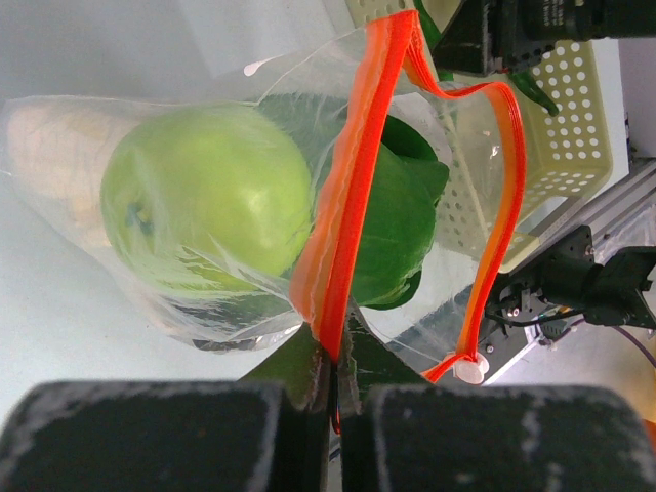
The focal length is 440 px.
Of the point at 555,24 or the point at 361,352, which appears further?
the point at 555,24

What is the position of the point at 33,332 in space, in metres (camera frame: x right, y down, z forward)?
(-0.202, 0.060, 0.306)

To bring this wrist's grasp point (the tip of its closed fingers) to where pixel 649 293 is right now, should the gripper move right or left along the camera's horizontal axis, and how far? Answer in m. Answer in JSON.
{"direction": "right", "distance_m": 0.323}

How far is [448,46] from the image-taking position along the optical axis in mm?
382

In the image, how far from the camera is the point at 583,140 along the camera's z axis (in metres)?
0.481

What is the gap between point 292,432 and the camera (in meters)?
0.047

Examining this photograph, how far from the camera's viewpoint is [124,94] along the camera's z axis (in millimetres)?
311

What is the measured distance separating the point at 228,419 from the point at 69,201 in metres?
0.304

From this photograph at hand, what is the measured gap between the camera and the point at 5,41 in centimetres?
27.5

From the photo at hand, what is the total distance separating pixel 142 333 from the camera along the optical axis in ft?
1.125

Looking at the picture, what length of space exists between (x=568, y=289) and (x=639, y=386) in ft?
1.392

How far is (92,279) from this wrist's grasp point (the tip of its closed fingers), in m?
0.242

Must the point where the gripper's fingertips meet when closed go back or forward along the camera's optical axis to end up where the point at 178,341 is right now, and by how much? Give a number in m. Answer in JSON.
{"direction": "forward", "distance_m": 0.207}

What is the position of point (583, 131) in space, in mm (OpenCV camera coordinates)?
(282, -126, 475)

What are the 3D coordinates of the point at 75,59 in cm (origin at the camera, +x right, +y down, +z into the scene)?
(-16.7, -12.3, 29.4)

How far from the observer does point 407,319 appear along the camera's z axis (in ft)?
1.564

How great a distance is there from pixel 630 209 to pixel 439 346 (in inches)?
16.71

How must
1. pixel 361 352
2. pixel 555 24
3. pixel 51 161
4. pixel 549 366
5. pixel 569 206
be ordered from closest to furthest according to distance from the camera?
pixel 361 352
pixel 51 161
pixel 555 24
pixel 569 206
pixel 549 366

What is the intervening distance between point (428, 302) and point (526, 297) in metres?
0.155

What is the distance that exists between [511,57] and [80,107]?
31.5 centimetres

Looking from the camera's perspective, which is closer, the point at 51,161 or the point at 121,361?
the point at 51,161

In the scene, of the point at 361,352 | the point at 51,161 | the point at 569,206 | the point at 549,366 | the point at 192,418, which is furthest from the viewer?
the point at 549,366

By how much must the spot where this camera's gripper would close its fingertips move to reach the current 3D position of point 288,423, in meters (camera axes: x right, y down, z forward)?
(-0.007, -0.002, -0.106)

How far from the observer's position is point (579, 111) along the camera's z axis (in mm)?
465

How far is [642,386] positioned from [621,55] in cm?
58.1

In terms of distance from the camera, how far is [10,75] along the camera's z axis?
0.278 meters

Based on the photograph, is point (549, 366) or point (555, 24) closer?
point (555, 24)
